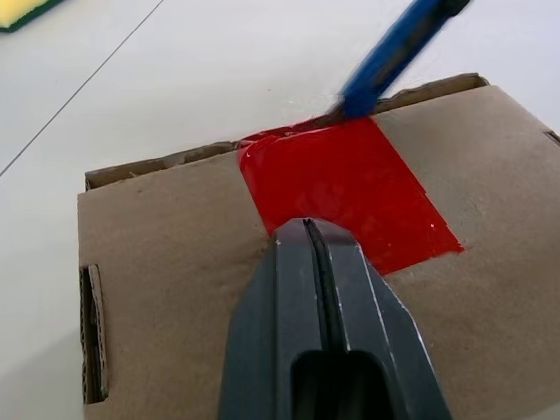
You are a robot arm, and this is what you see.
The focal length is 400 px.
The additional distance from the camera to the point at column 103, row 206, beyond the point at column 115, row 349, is 1.1 inches.
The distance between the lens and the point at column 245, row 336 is 2.4 inches.
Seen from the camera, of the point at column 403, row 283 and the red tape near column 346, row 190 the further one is the red tape near column 346, row 190.
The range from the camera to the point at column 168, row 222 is 4.5 inches.
